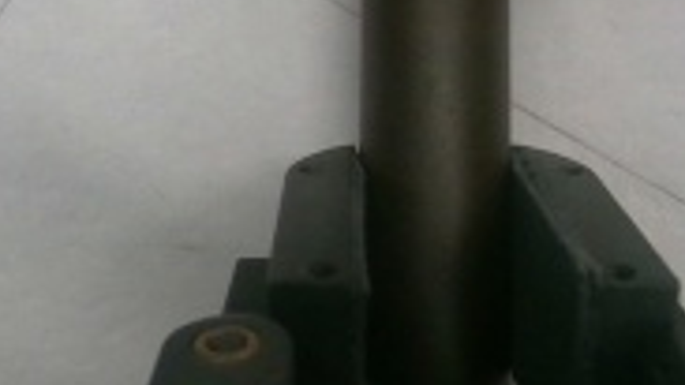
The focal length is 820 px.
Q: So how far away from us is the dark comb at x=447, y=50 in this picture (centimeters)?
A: I'd estimate 8.7 centimeters.
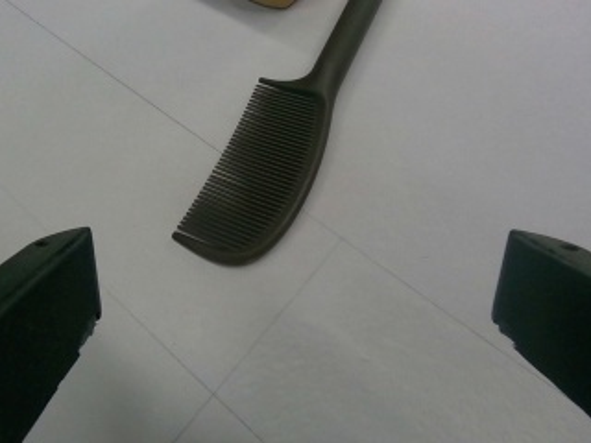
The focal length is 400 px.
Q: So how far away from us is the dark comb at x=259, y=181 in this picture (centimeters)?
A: I'd estimate 20.7 centimeters.
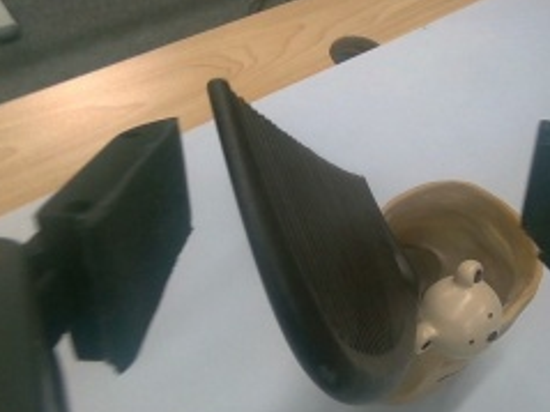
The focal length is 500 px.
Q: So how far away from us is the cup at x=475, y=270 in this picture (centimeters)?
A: I'd estimate 15.6 centimeters.
